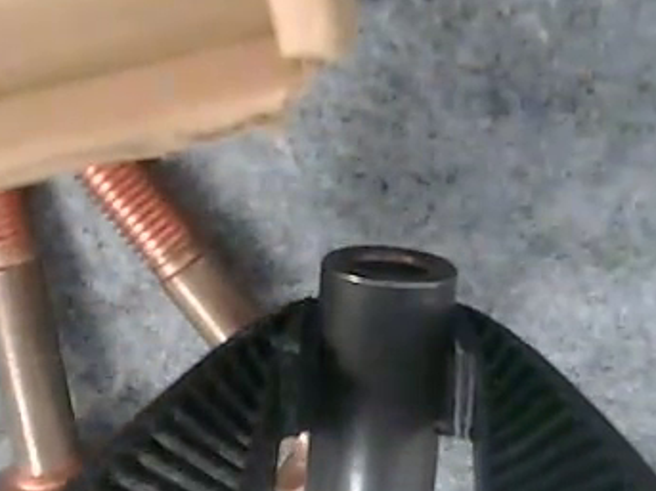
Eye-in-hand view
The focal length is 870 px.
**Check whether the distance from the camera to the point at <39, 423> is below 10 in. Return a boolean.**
true

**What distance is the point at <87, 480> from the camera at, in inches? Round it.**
4 in

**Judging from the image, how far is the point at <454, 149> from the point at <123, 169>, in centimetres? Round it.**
5 cm

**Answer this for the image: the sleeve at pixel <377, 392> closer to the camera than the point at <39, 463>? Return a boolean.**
true

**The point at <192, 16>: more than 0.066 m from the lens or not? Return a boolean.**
true

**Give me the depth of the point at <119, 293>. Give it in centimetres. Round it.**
15 cm

